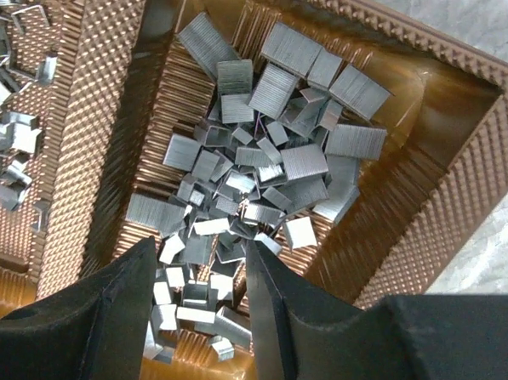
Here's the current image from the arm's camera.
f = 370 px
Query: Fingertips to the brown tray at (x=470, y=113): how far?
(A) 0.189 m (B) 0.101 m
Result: B
